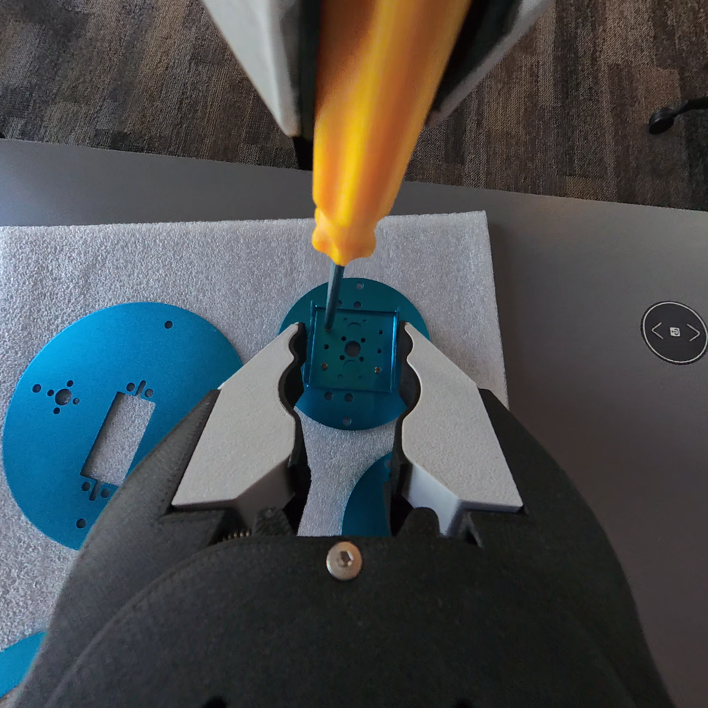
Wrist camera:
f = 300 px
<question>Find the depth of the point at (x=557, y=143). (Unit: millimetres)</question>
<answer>1021 millimetres.</answer>
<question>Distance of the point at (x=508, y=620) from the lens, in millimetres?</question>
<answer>44 millimetres.</answer>
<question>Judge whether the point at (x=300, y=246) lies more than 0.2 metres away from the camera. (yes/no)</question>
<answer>No.</answer>
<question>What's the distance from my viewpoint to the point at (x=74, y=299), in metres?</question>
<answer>0.161 metres.</answer>
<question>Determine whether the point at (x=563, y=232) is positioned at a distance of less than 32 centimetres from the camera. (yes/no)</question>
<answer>Yes.</answer>
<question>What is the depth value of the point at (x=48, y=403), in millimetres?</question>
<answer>148 millimetres.</answer>
